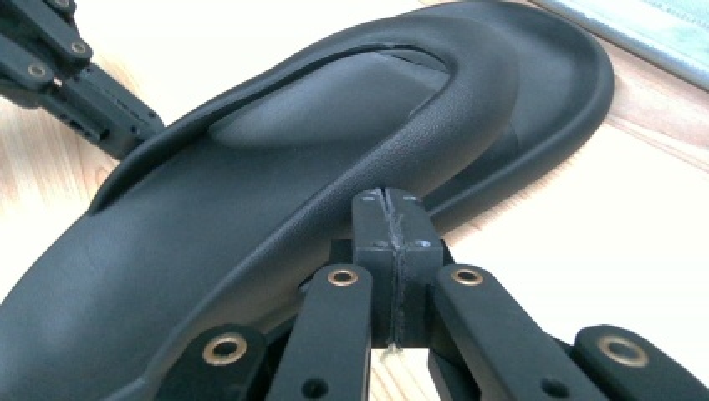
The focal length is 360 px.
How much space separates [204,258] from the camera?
0.134 meters

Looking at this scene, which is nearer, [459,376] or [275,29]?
[459,376]

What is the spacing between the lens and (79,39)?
154 mm

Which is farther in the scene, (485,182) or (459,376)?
(485,182)

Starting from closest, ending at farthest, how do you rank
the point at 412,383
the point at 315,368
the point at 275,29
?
the point at 315,368
the point at 412,383
the point at 275,29

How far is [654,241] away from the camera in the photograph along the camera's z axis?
0.441 ft

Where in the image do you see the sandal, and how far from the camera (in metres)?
[291,167], 0.152 metres

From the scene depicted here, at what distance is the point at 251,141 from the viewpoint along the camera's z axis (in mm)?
162

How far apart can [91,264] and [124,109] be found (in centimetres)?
6.7

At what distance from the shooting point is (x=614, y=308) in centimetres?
12.8

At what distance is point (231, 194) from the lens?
0.150 metres

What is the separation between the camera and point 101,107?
5.82 inches

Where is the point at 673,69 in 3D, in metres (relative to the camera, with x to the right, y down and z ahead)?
(0.141, -0.058, 0.160)

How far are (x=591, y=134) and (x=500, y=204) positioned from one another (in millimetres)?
45

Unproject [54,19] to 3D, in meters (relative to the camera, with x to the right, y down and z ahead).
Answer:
(-0.124, -0.075, 0.150)

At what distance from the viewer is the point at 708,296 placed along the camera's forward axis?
0.124 meters

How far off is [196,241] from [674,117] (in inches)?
8.01

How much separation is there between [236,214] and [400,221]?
0.270ft
